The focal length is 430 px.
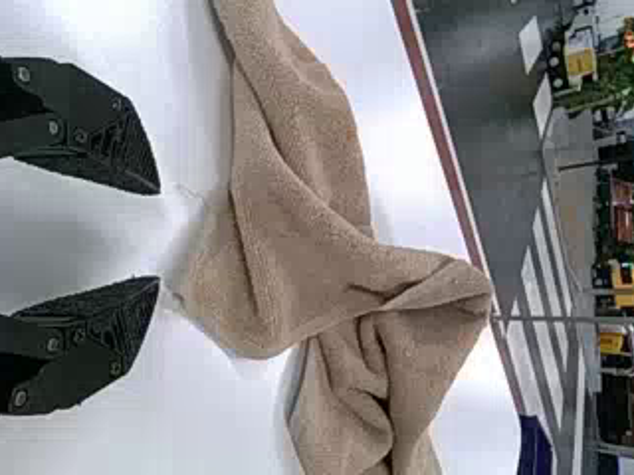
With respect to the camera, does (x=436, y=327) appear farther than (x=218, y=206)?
Yes

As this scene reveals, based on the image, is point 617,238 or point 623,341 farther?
point 617,238

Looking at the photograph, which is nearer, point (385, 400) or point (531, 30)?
point (385, 400)

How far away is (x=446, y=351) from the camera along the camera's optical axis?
33.2 cm

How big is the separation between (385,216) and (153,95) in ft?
0.870

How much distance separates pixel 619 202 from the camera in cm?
1109.9

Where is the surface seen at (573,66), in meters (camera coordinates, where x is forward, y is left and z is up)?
(7.426, -4.426, 2.964)

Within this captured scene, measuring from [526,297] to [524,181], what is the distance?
142.2 centimetres

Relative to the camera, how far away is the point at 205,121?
264 millimetres

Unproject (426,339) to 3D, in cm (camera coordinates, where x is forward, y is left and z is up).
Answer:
(33.1, -8.4, -7.8)

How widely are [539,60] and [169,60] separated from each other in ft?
26.850

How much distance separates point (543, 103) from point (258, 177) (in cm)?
775.5

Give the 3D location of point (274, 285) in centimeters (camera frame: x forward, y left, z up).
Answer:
(25.7, 2.6, -2.9)

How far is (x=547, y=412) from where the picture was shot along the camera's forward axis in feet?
15.917

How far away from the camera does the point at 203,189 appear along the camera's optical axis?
255mm

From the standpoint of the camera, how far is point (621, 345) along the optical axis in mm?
7746

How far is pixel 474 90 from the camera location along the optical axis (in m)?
3.786

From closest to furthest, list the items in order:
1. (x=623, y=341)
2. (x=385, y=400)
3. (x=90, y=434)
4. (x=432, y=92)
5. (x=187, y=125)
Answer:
(x=90, y=434), (x=187, y=125), (x=385, y=400), (x=432, y=92), (x=623, y=341)

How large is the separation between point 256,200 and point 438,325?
18.1 centimetres

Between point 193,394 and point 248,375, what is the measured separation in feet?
0.136

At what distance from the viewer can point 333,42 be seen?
39.3cm

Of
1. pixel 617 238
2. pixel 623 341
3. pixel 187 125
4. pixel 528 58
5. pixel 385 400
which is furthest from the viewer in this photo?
pixel 617 238

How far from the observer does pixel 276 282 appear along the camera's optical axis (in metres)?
0.259
